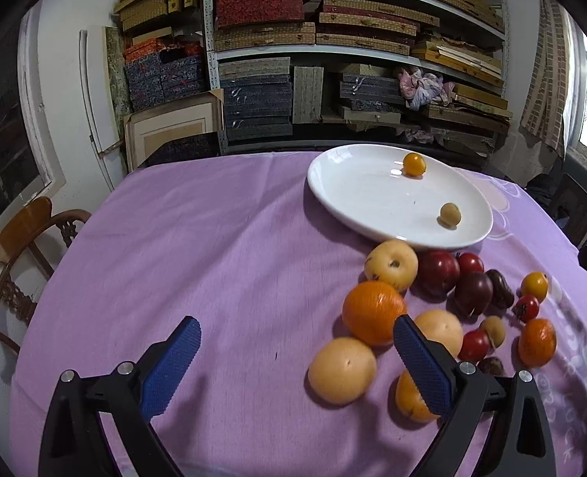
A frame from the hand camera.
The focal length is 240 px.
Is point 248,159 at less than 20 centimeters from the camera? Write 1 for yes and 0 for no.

0

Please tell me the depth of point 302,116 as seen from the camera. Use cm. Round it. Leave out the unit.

128

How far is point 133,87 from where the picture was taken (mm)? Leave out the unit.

1063

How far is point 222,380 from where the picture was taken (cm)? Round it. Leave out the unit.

14

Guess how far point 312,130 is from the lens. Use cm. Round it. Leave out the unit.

133

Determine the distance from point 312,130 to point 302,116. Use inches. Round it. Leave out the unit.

4

